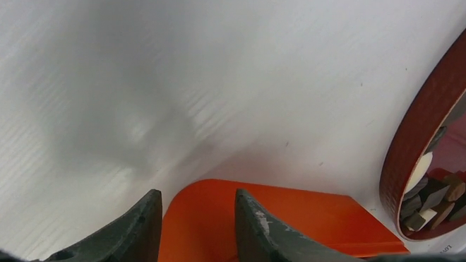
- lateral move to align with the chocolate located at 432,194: Right: 215 millimetres.
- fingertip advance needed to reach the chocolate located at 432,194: 67 millimetres.
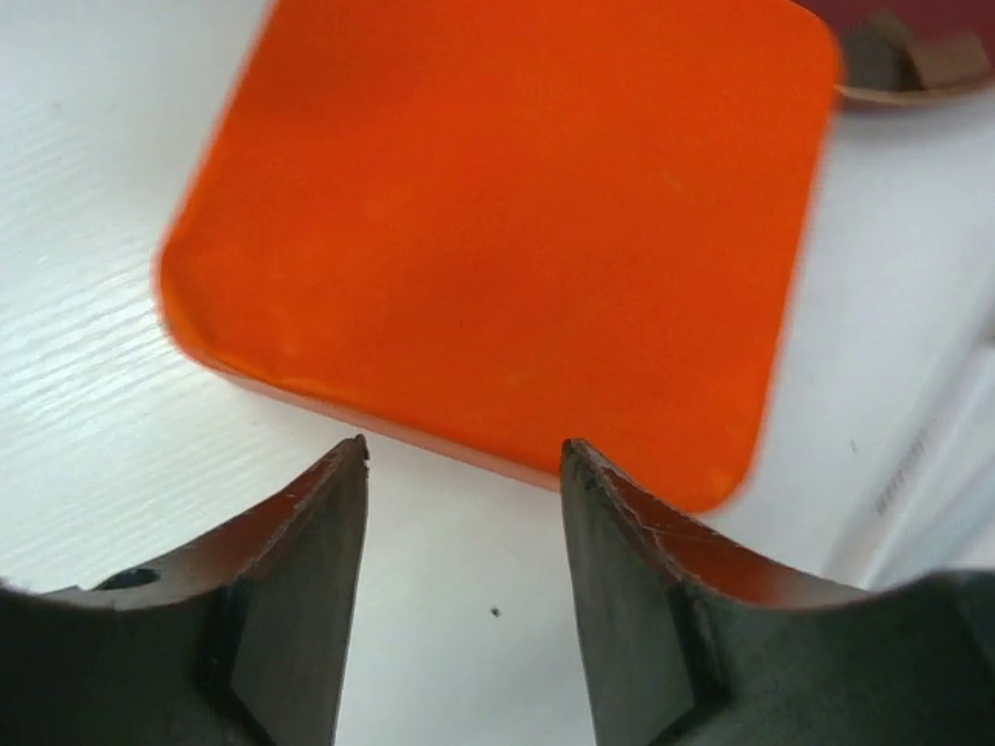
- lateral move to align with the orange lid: Right: 5 millimetres.
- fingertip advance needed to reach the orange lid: 70 millimetres.
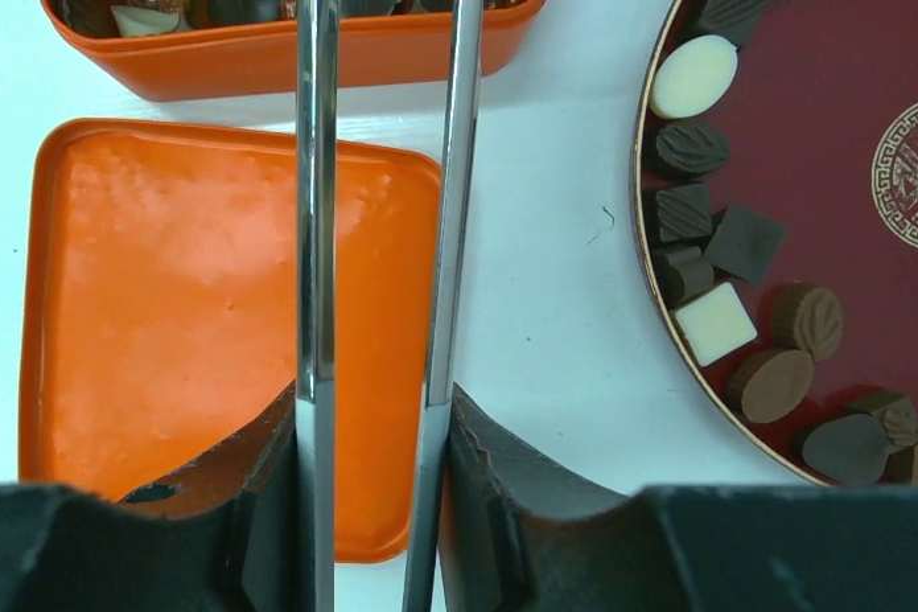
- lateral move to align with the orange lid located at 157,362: Left: 101 millimetres.
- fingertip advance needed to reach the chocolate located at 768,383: 50 millimetres.
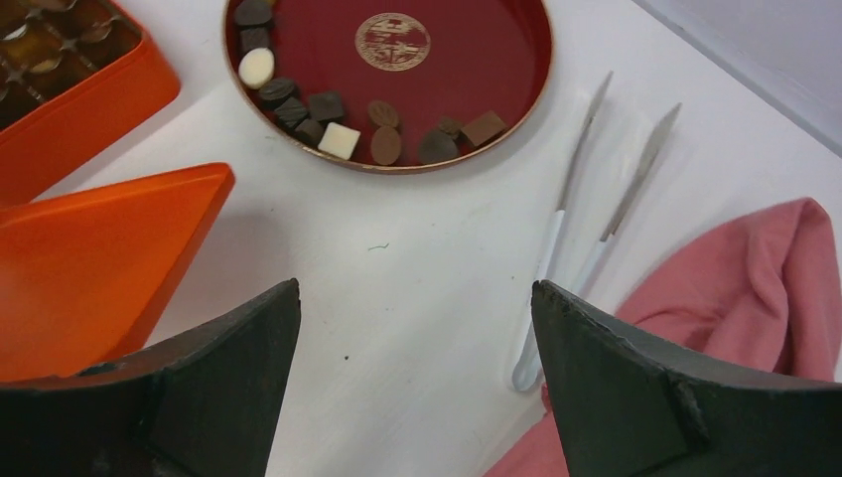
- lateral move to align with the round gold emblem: Left: 23 millimetres.
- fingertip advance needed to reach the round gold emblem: 330 millimetres.
